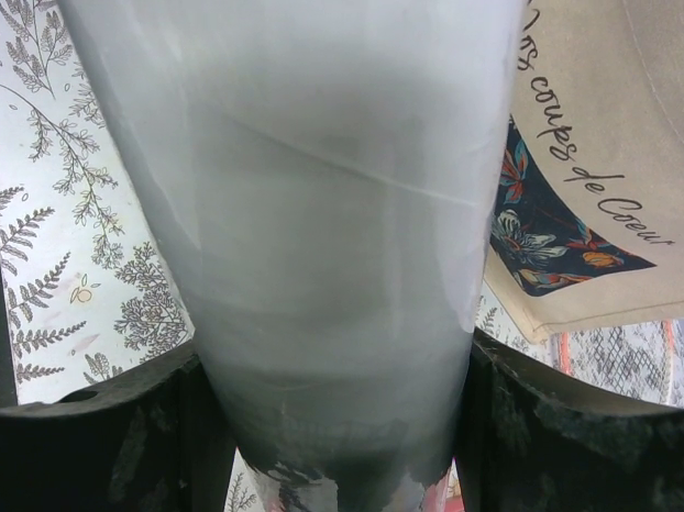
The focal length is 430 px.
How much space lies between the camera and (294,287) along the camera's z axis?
0.065 m

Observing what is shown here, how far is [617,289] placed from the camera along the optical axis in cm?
32.8

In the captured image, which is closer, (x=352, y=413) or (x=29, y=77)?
(x=352, y=413)

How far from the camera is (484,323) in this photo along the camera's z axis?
40.0 centimetres

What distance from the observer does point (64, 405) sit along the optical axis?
69mm

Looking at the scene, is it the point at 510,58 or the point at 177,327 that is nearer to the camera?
the point at 510,58

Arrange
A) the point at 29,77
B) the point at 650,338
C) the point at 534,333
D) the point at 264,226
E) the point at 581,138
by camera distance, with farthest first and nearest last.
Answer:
the point at 650,338 > the point at 534,333 > the point at 29,77 > the point at 581,138 > the point at 264,226

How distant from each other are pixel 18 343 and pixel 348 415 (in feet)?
0.795

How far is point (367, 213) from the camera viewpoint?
6.1 centimetres

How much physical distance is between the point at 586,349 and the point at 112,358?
1.485 ft

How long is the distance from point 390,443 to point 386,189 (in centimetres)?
5.3

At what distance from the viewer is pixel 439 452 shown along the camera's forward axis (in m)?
0.099

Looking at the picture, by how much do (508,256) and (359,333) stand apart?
0.327 metres

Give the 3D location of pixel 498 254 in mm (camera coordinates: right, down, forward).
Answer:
(141, -1, 386)

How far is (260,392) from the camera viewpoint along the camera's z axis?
80 mm

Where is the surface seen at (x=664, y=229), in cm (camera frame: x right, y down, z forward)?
(18.3, -1.5, 23.9)

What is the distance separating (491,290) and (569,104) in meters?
0.218

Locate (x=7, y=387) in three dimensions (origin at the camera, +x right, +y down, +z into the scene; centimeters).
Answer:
(-18.2, 7.1, 23.2)

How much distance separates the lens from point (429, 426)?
89 mm

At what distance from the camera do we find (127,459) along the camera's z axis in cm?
6.5

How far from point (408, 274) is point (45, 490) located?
0.185 feet

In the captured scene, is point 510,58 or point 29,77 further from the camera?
point 29,77

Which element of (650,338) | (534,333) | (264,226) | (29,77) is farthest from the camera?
(650,338)
